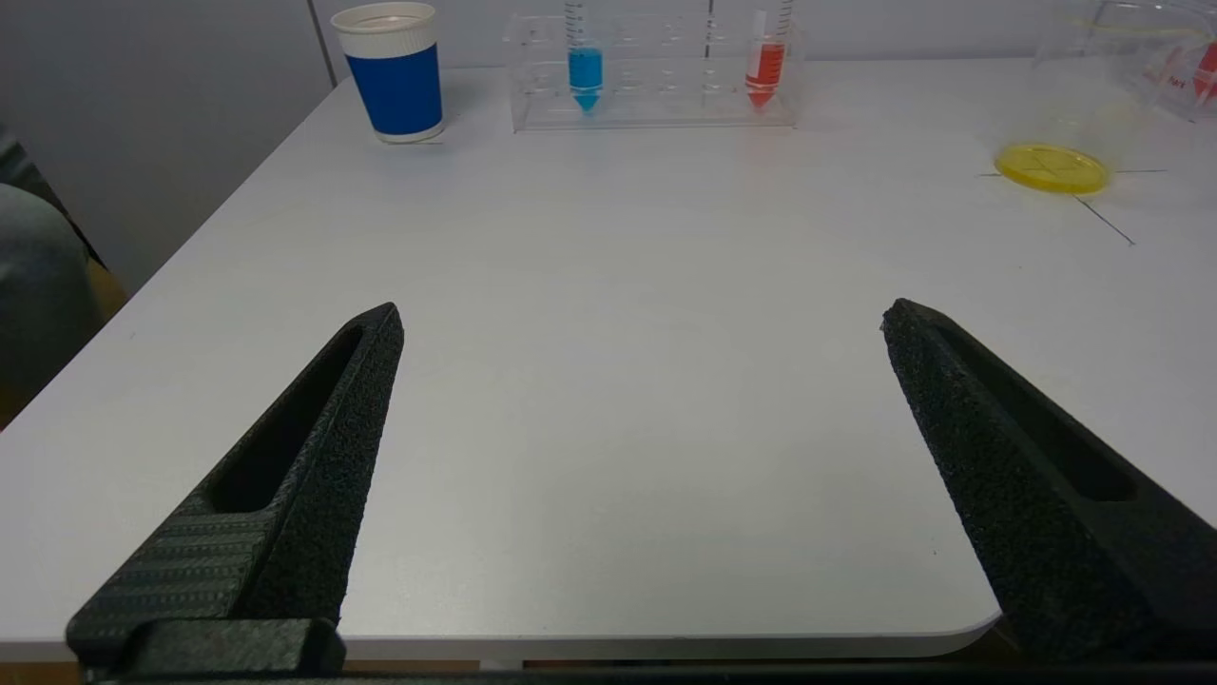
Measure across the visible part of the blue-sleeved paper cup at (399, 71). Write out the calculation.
Real size ≈ 6.3 cm
Opposite edges: (354, 75), (437, 69)
Apparent size = √((437 - 354)² + (75 - 69)²) = 83 px
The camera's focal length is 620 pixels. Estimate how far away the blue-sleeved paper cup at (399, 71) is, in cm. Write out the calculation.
Depth = focal length × real size / apparent size = 620 × 6.3 / 83 = 47.1 cm
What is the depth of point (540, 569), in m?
0.223
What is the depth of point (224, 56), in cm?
70.9
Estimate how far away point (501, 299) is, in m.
0.346
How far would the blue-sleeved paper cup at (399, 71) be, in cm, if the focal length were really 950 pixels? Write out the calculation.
Depth = focal length × real size / apparent size = 950 × 6.3 / 83 = 72.1 cm
